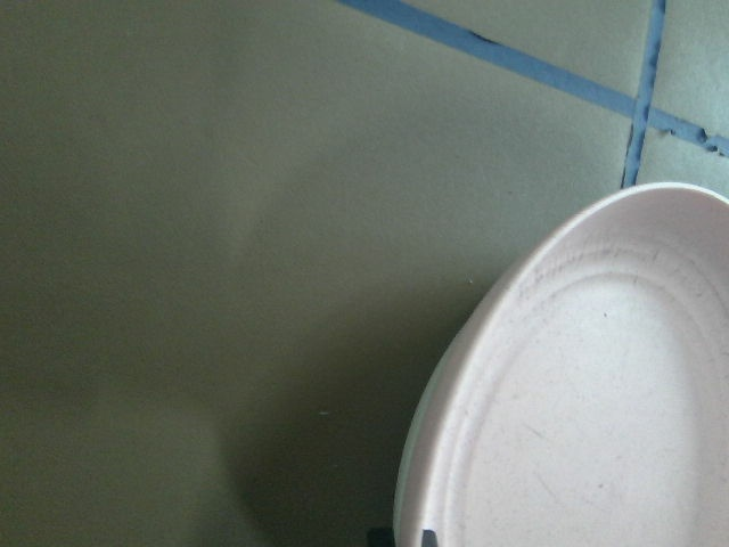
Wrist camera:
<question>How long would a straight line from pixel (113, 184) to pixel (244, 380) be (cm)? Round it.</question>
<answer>8cm</answer>
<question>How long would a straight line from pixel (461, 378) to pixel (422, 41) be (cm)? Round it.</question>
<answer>14cm</answer>
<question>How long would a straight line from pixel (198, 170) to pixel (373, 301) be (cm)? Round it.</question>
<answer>8cm</answer>
